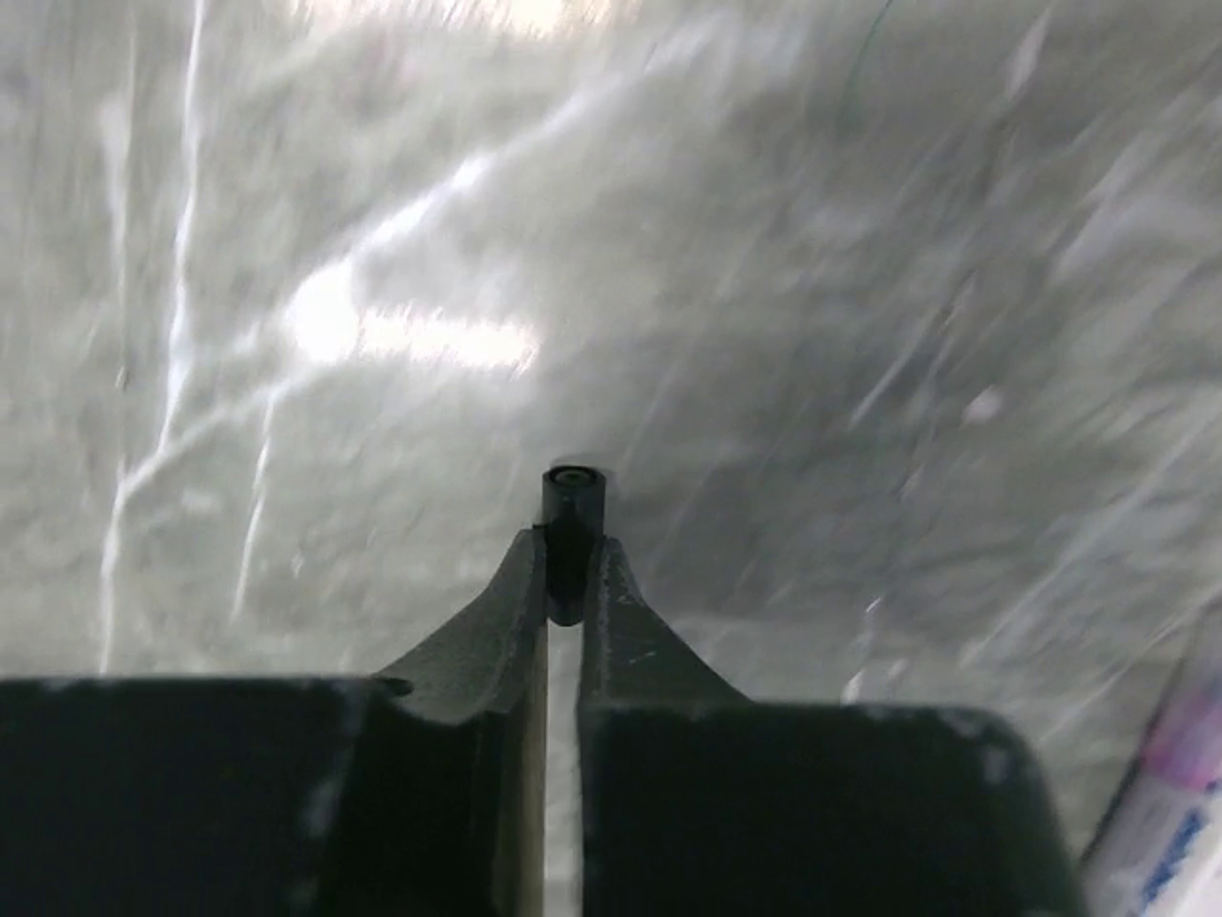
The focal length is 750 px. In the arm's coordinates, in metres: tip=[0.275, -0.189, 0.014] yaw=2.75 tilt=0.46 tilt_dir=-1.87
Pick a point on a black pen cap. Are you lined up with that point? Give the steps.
Black pen cap: at (569, 497)
Going straight down, the gripper lands at: (581, 538)
Offset right in the image ≈ -0.002 m
Offset up in the image ≈ 0.012 m
Image right, in the arm's axes = (cos(yaw), sin(yaw)) = (cos(2.75), sin(2.75)) = (-0.924, 0.382)
Image up, in the arm's axes = (-sin(yaw), cos(yaw)) = (-0.382, -0.924)
Move = offset right × image right + offset up × image up = -0.002 × (-0.924, 0.382) + 0.012 × (-0.382, -0.924) = (-0.003, -0.012) m
Target = tip + move = (0.275, -0.189) + (-0.003, -0.012) = (0.272, -0.201) m
Length of the move = √((-0.003)² + (-0.012)²) = 0.012 m
Lined up (within 0.02 m)? 0.012 < 0.02, so yes
